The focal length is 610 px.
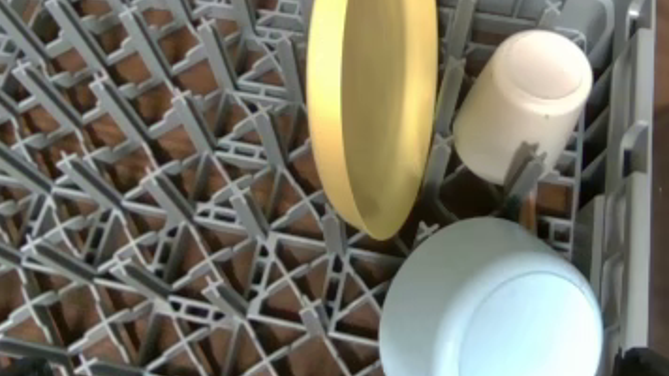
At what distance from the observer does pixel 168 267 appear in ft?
1.341

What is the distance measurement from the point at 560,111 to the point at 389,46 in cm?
11.4

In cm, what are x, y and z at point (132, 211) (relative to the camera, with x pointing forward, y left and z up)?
(43.0, 14.3, -1.6)

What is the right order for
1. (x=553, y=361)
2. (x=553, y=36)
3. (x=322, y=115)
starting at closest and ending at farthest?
(x=322, y=115), (x=553, y=361), (x=553, y=36)

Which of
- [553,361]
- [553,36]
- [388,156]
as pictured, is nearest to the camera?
[553,361]

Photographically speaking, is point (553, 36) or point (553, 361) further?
point (553, 36)

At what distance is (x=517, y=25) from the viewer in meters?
0.463

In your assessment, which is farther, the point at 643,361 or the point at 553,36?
the point at 553,36

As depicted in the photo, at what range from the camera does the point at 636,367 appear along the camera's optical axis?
0.090 metres

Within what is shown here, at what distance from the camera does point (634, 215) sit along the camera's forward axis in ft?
1.058

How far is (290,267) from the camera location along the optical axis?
0.411 m

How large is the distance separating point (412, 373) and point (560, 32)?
0.285 meters

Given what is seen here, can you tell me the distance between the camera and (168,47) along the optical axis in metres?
0.482

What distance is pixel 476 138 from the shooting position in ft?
1.247

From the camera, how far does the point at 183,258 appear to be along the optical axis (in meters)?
0.418

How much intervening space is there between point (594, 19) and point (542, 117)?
14.6 centimetres

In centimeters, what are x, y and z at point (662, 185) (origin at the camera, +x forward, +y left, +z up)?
(42.7, -22.9, 0.2)

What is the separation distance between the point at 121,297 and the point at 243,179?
114 mm

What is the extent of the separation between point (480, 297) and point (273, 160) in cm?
18.8

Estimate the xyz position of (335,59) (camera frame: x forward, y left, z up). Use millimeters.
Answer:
(265, 0, 56)

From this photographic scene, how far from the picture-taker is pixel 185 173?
1.437 feet

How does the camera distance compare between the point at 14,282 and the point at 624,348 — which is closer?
the point at 624,348

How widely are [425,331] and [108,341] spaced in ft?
0.717
